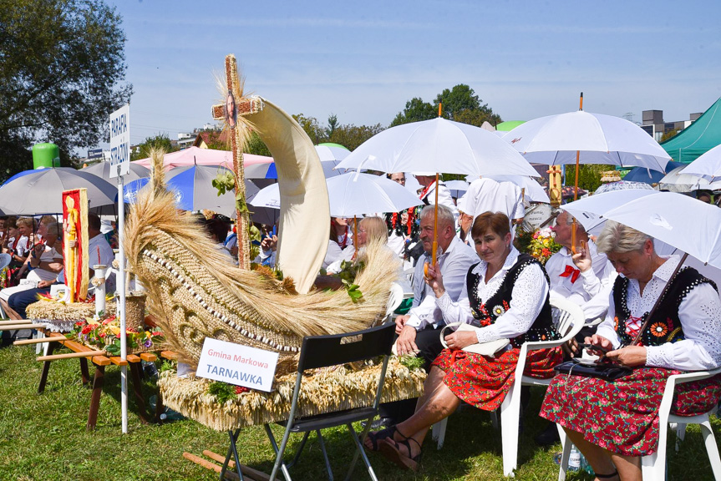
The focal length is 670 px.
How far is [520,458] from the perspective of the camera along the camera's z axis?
4.01 meters

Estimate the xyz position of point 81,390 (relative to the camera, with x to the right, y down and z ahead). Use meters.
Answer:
(-2.36, 1.27, 5.62)

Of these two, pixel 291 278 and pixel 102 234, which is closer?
pixel 291 278

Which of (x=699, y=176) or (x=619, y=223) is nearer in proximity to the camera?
(x=619, y=223)

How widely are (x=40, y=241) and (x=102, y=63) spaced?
1606 cm

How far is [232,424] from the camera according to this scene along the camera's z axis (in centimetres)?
279

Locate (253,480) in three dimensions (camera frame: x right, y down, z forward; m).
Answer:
(-0.56, 1.25, 3.47)

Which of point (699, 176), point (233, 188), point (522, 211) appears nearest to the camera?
point (233, 188)

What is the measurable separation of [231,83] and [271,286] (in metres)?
0.98

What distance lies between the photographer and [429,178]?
7.67m

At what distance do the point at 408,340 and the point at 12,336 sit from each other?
5585 millimetres

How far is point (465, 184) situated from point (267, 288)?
892 centimetres

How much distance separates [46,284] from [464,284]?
15.6 ft

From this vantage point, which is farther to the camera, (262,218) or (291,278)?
(262,218)

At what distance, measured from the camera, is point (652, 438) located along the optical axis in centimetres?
296

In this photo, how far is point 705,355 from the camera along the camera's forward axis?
9.90 feet

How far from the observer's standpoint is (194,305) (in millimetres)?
2881

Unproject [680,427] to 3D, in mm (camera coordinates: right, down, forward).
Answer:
(1967, 1153, 4094)

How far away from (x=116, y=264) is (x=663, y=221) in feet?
13.4

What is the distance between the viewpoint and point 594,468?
3.25 meters

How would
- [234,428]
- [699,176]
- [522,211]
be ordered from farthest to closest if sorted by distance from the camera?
[699,176], [522,211], [234,428]

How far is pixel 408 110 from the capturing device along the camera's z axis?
2889 inches

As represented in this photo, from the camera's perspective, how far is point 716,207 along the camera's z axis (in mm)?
3160
